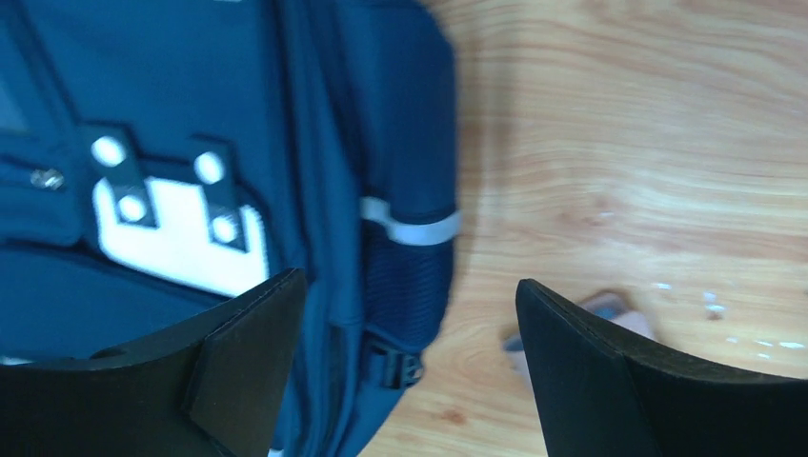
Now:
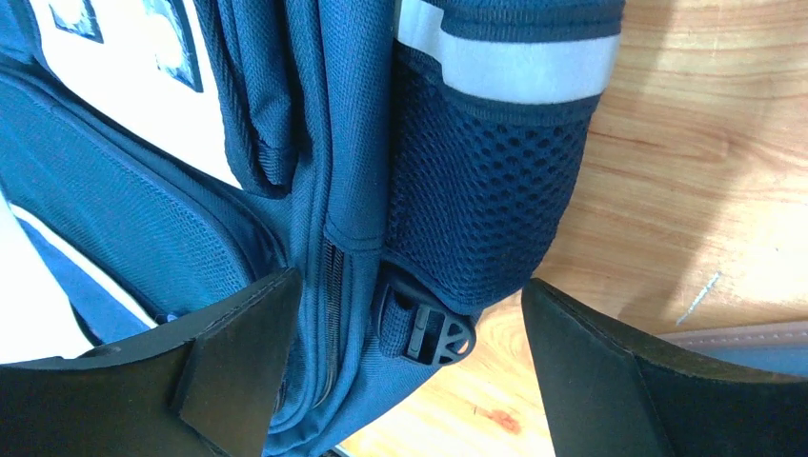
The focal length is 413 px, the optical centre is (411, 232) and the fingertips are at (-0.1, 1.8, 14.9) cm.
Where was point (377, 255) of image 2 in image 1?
[361, 326]
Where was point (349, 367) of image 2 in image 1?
[347, 405]
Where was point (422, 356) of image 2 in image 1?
[394, 384]
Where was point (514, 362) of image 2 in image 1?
[451, 373]
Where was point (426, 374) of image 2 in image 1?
[397, 396]
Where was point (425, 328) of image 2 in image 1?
[393, 366]
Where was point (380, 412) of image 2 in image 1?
[371, 433]
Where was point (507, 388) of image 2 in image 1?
[449, 393]
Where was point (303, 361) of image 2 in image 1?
[311, 412]
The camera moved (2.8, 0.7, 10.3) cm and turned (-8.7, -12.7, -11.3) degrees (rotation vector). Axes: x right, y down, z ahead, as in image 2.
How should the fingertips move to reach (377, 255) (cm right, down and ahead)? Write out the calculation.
In image 1: (361, 326)
Lens distortion: small
Without the rotation = (361, 326) rotated by (8.7, 12.7, 11.3) degrees = (442, 259)
Parallax in x = 442 - 377 = 65 px
Pixels from centre = 442 - 411 = 31 px
Depth = (focal length * move right - pixels from centre * move ahead) / parallax = (413 * 2.8 - 31 * 10.3) / 65 = (1156.4 - 319.3) / 65 = 837.1 / 65 = 12.9 cm
Right of the camera = (x - centre x) * depth / focal length = (377 - 411) * 12.9 / 413 = -1.1 cm
Down from the camera = (y - centre y) * depth / focal length = (255 - 232) * 12.9 / 413 = 0.7 cm
Offset = (right, down, depth) - fingertips = (-1.1, 0.7, 12.9) - (-0.1, 1.8, 14.9) = (-1.0, -1.1, -2.0) cm
If I closed now, would that point be between the fingertips? no
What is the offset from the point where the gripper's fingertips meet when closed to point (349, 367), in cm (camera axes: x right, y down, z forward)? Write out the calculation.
In image 1: (347, 405)
Lens distortion: small
Without the rotation = (347, 405) rotated by (8.7, 12.7, 11.3) degrees = (415, 327)
Parallax in x = 415 - 349 = 66 px
Pixels from centre = 415 - 411 = 4 px
Depth = (focal length * move right - pixels from centre * move ahead) / parallax = (413 * 2.8 - 4 * 10.3) / 66 = (1156.4 - 41.2) / 66 = 1115.2 / 66 = 16.9 cm
Right of the camera = (x - centre x) * depth / focal length = (349 - 411) * 16.9 / 413 = -2.5 cm
Down from the camera = (y - centre y) * depth / focal length = (367 - 232) * 16.9 / 413 = 5.5 cm
Offset = (right, down, depth) - fingertips = (-2.5, 5.5, 16.9) - (-0.1, 1.8, 14.9) = (-2.4, 3.7, 2.0) cm
If I closed now, would that point be between the fingertips? no
